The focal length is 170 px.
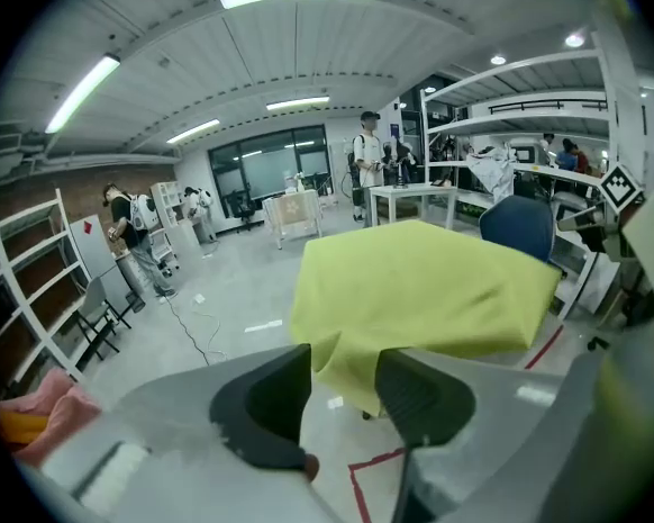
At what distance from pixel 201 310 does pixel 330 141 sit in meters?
4.743

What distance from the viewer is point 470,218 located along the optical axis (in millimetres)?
1878

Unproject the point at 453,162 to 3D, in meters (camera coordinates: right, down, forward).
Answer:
(1.329, -1.065, 1.363)

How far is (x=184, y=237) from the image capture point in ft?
11.231

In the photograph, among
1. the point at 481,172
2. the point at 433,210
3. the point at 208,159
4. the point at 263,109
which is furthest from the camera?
the point at 208,159

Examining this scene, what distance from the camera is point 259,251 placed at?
9.027ft

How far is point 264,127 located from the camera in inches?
145.68

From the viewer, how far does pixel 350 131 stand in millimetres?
3945

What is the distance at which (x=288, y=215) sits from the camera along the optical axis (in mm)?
2372

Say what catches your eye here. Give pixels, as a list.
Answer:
- cloth (426,287)

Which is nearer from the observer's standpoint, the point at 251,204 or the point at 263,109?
the point at 263,109

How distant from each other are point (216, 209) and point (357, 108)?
4854 mm

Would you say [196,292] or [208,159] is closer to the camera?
[196,292]

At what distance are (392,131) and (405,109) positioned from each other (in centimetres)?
103.3

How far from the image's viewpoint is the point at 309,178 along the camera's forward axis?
4.523m

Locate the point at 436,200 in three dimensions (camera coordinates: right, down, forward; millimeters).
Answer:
(1925, -1084, 2540)

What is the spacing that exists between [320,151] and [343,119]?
1.085 metres

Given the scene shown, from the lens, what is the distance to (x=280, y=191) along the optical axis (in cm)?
458.6
